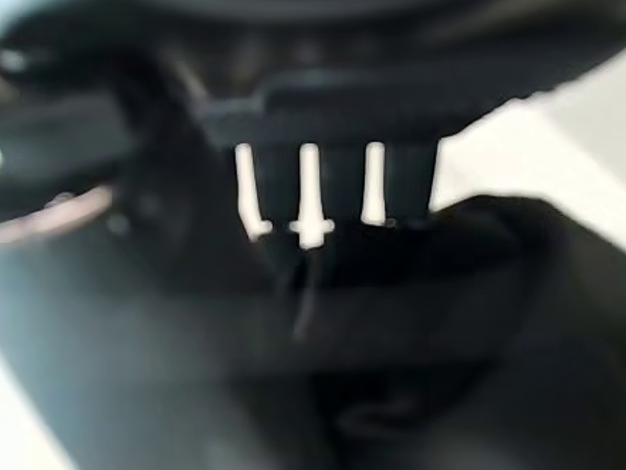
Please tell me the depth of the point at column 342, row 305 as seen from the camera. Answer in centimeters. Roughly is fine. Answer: 9
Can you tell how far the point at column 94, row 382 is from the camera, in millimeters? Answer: 63
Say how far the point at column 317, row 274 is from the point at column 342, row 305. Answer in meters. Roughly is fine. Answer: 0.01
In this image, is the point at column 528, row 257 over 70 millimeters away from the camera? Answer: yes
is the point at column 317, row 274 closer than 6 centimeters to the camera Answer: no
